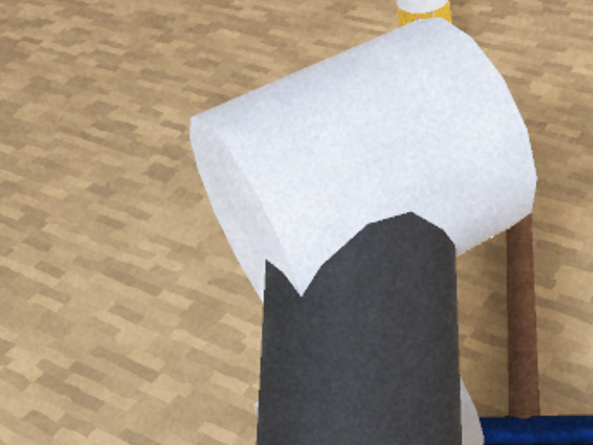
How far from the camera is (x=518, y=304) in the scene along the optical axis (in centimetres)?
82.7

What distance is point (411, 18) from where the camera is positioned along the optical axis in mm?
1057

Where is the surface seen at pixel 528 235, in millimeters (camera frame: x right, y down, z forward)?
(219, 13, 892)

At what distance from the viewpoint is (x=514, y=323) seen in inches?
32.05

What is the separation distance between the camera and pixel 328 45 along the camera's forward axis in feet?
4.11

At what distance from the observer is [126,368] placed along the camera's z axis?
90.1 cm

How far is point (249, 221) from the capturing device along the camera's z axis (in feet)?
1.30

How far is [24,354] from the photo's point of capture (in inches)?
37.00

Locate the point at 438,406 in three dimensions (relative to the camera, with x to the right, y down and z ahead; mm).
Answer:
(53, 68, 357)

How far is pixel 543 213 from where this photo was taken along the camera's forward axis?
0.94m

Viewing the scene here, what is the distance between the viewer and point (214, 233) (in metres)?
1.01
